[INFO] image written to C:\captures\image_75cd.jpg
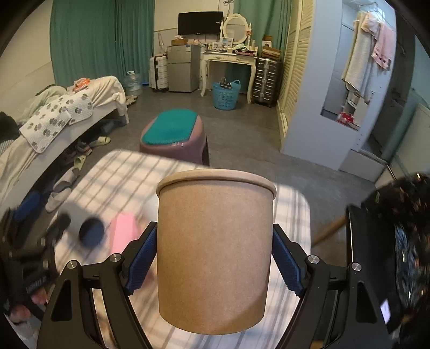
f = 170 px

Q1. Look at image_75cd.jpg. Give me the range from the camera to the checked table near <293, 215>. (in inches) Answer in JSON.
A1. {"value_in": 13}

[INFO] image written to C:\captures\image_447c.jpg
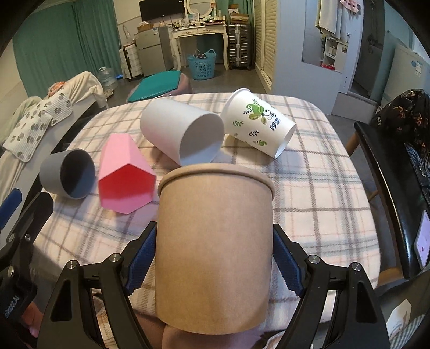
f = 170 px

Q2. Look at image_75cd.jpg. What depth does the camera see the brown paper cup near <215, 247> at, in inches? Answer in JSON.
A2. {"value_in": 3}

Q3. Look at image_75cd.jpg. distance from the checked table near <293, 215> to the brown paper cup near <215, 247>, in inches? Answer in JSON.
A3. {"value_in": 12}

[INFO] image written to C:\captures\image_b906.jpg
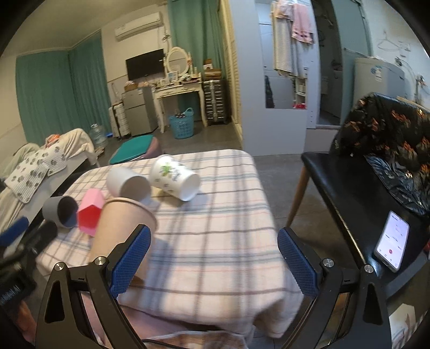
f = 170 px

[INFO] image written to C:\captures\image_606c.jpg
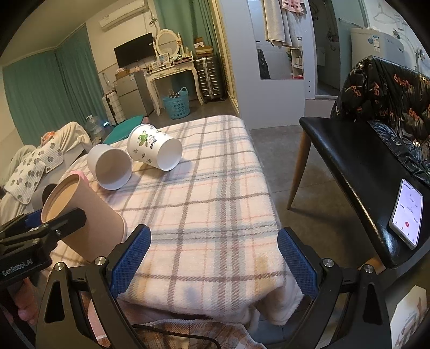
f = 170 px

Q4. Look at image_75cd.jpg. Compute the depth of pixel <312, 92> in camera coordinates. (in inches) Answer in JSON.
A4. {"value_in": 35}

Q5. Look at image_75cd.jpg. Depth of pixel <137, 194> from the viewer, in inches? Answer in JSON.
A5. {"value_in": 14}

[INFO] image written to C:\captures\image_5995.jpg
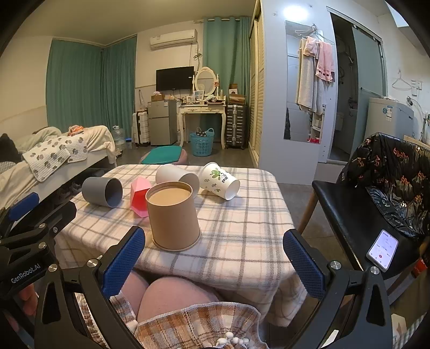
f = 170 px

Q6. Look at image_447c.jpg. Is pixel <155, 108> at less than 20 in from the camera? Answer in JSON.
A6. {"value": true}

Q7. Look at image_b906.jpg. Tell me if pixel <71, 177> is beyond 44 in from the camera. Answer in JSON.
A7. {"value": true}

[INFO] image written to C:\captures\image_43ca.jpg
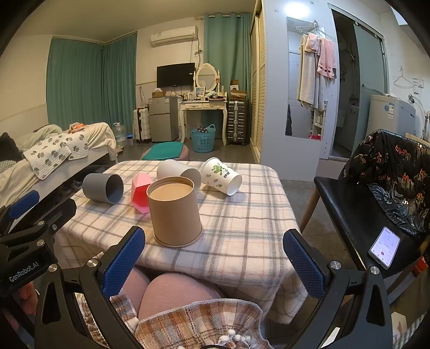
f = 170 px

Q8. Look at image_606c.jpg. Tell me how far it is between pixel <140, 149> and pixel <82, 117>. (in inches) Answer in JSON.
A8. {"value_in": 153}

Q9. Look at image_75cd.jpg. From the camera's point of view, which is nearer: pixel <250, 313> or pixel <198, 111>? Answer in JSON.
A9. {"value": "pixel <250, 313>"}

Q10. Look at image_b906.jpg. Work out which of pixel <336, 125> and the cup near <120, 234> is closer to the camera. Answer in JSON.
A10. {"value": "cup near <120, 234>"}

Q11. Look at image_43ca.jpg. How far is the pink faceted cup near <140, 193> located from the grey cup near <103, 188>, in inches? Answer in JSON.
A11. {"value_in": 4}

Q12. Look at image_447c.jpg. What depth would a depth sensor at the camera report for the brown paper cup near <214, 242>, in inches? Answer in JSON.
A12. {"value_in": 3}

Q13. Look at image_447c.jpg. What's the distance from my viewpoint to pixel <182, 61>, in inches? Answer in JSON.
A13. {"value_in": 81}

